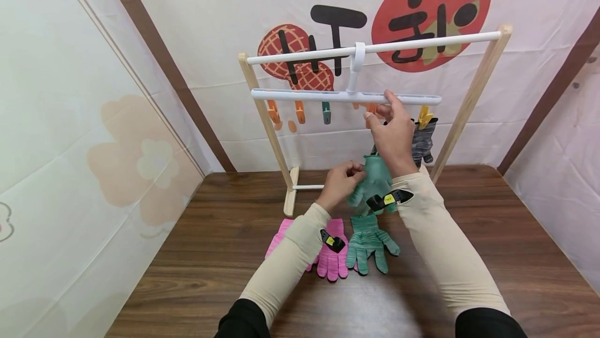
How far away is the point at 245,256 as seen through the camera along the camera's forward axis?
0.592m

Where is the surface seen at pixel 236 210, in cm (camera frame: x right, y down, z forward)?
(-23.5, 14.4, 71.1)

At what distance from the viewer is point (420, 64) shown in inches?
21.45

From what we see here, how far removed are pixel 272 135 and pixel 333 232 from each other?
318 millimetres

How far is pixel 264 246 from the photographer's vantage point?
609 mm

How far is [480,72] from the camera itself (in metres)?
0.400

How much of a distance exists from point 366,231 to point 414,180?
0.284 m

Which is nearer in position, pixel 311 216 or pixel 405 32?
pixel 311 216

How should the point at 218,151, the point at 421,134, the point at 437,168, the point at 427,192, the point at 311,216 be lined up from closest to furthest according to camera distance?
the point at 427,192
the point at 311,216
the point at 421,134
the point at 437,168
the point at 218,151

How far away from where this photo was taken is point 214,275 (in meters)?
0.558

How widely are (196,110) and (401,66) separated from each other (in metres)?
0.572

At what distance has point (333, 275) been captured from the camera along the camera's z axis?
512 millimetres

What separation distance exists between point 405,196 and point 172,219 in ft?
2.171

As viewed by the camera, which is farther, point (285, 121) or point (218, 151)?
point (218, 151)

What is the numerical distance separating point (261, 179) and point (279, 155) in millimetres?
262

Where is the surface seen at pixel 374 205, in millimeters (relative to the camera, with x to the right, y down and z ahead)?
(111, 70, 393)

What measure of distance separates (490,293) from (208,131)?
2.531 feet

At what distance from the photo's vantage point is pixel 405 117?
1.238 ft

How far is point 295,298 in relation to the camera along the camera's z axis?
1.625 ft

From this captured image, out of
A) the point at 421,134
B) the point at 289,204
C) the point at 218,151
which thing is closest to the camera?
the point at 421,134

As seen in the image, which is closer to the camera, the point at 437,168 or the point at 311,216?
the point at 311,216

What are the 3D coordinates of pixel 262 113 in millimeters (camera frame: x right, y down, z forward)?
(-104, -131, 480)

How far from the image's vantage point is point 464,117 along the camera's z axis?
46.8cm
